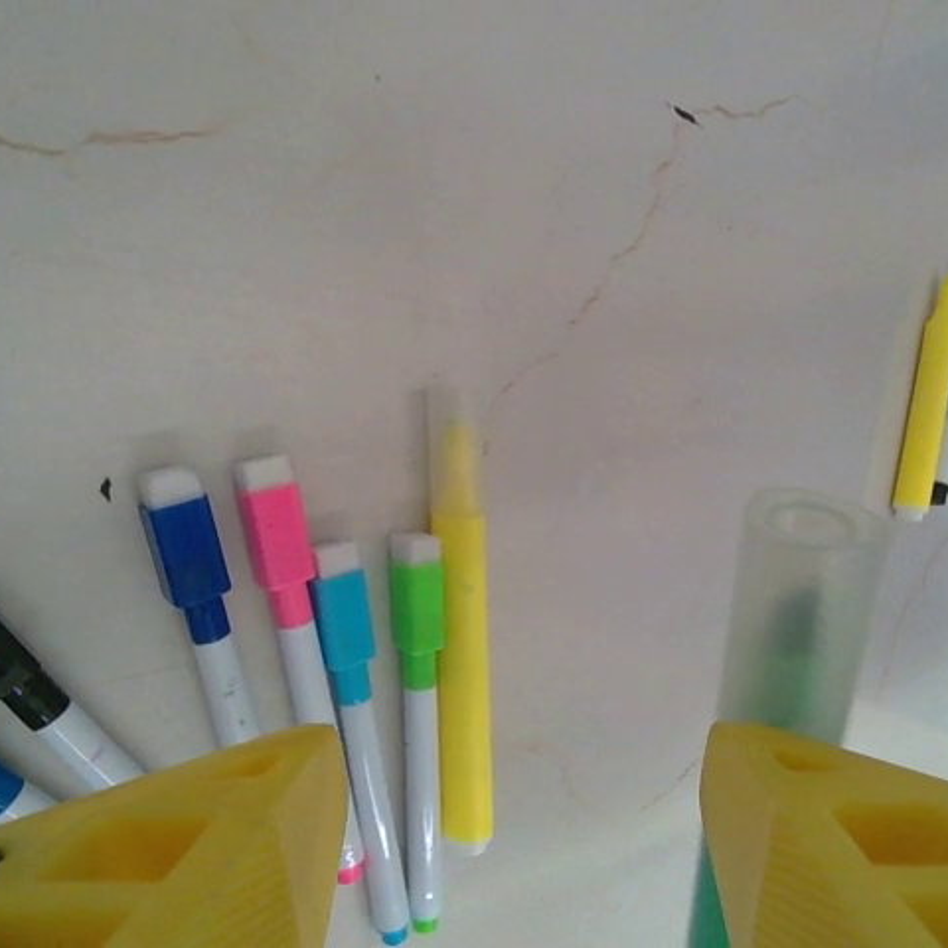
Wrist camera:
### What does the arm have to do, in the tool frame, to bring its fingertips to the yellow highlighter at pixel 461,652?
Left by 1.7 centimetres / down by 6.6 centimetres / forward by 10.3 centimetres.

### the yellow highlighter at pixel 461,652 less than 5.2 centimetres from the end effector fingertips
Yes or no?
No.

